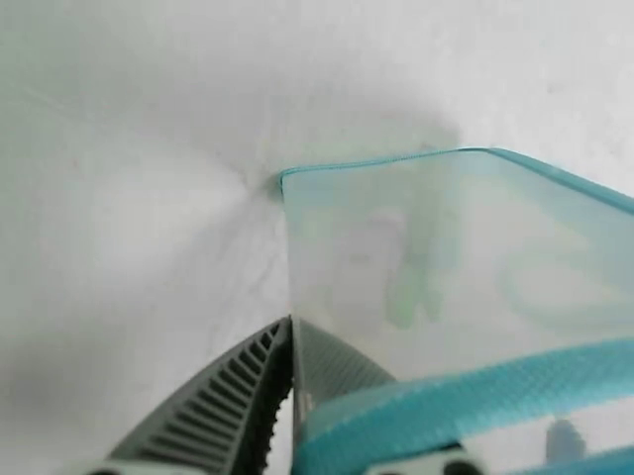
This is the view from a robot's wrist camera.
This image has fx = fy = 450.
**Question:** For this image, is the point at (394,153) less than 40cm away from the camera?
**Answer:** Yes

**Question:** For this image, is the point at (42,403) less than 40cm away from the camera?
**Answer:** Yes

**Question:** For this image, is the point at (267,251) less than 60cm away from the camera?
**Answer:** Yes

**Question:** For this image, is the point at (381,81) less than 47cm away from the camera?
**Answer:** Yes

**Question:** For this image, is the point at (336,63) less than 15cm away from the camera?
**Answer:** No

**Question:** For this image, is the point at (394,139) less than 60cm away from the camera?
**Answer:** Yes

